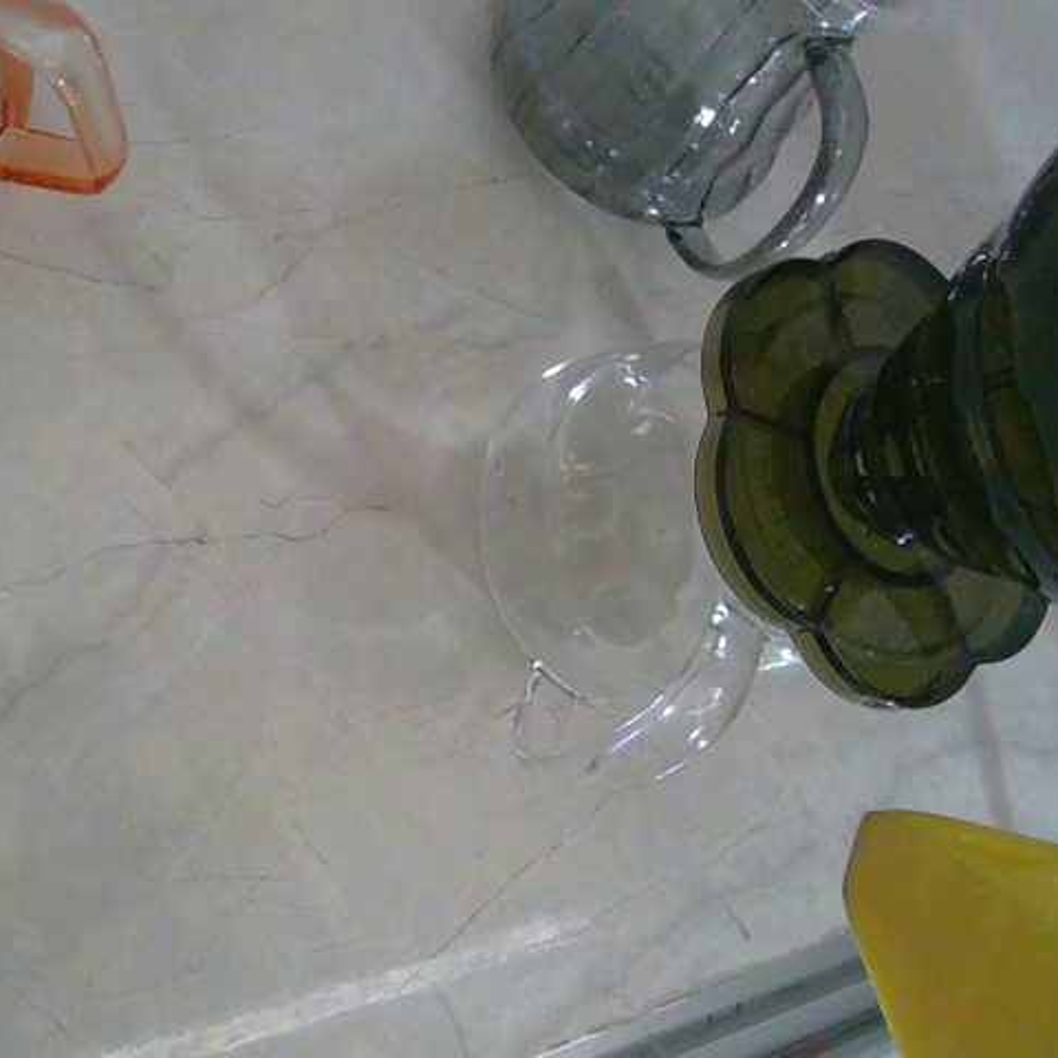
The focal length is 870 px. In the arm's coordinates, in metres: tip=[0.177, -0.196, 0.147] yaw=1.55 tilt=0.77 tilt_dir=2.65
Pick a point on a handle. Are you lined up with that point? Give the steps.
Handle: pixel (827, 54)
Spot straight below the gripper: (194, 782)
Gap right in the image ≈ 0.128 m
Gap up in the image ≈ 0.175 m
Image right, in the arm's axes = (cos(yaw), sin(yaw)) = (cos(1.55), sin(1.55)) = (0.021, 1.000)
Image up, in the arm's axes = (-sin(yaw), cos(yaw)) = (-1.000, 0.021)
Move = gap right · image right + gap up · image up = 0.128 · (0.021, 1.000) + 0.175 · (-1.000, 0.021) = (-0.172, 0.132) m
Goal = tip + move = (0.177, -0.196) + (-0.172, 0.132) = (0.005, -0.064) m
Length of the move = √((-0.172)² + 0.132²) = 0.217 m
Lined up (within 0.02 m)? 0.217 ≥ 0.02, so no
